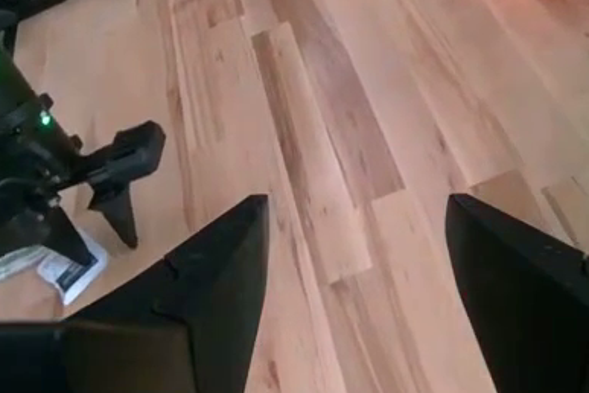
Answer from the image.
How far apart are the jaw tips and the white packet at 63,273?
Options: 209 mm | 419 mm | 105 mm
419 mm
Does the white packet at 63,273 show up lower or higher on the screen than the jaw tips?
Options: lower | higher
lower
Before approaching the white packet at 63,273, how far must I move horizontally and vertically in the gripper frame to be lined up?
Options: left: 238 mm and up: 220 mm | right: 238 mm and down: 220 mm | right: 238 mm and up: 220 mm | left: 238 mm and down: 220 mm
left: 238 mm and down: 220 mm
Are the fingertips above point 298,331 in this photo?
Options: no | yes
yes
